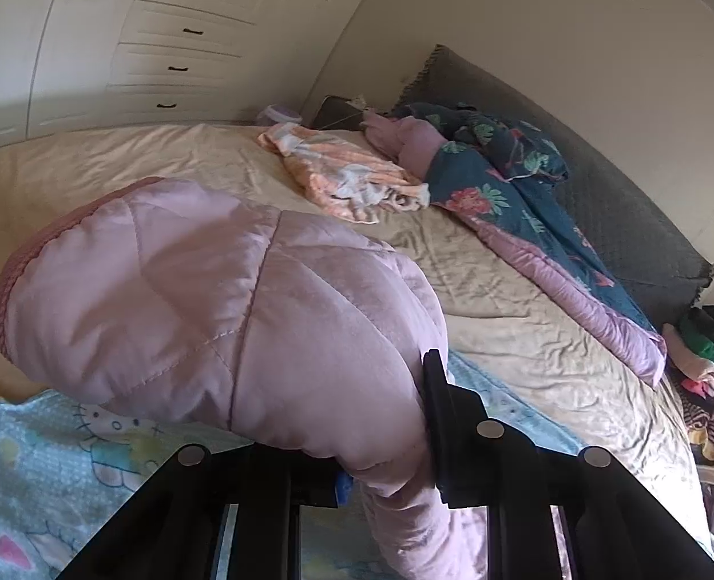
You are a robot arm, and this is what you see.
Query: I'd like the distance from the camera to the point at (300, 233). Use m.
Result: 0.105 m.
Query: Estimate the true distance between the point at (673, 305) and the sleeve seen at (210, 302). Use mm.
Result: 2308 mm.
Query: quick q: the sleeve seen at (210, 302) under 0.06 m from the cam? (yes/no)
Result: No.
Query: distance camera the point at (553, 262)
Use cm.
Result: 106.4 cm.
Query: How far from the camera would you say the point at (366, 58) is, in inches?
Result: 81.1 in.
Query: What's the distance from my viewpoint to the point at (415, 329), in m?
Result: 0.100 m.
